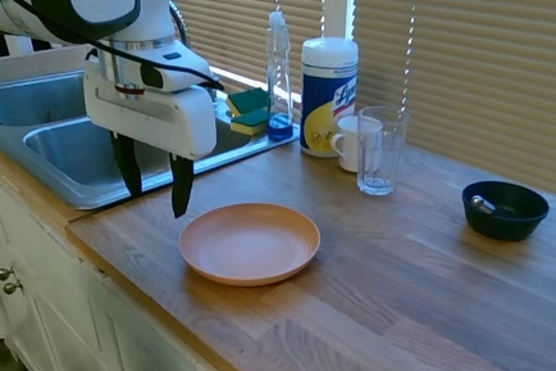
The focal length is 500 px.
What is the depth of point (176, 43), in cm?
56.8
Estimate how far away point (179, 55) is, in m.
0.551
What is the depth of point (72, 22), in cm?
44.4
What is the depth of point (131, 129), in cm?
61.5
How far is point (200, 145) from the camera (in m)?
0.564
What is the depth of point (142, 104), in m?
0.587
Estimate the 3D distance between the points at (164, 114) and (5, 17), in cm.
17.4
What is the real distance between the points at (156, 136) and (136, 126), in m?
0.035
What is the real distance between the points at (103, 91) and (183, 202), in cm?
16.6
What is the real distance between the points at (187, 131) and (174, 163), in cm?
6.6
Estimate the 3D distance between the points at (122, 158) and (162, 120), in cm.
12.2
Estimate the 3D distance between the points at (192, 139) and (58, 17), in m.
0.173
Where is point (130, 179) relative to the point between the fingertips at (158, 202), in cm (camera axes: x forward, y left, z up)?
-0.1, 3.8, 3.1
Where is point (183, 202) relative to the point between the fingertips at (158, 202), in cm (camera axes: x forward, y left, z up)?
-3.3, -4.1, -0.2
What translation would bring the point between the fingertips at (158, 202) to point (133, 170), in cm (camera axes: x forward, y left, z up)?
-0.1, 3.3, 4.3
